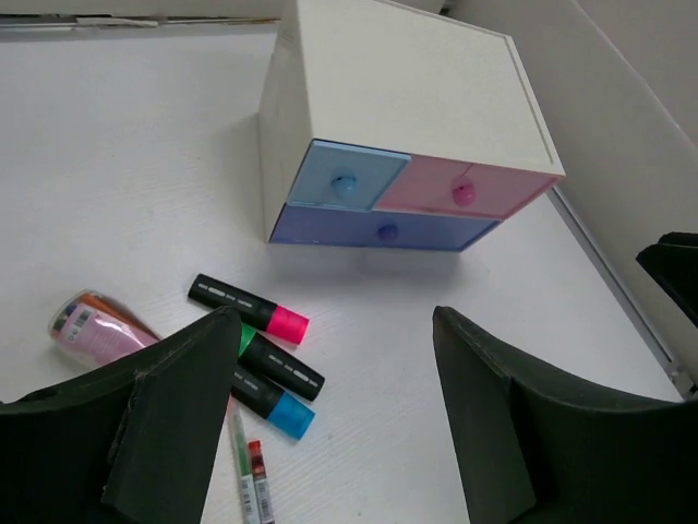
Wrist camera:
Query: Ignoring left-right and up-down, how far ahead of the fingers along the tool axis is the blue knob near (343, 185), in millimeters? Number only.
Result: 168
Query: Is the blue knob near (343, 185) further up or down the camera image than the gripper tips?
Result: up
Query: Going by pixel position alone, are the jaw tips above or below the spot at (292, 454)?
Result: above
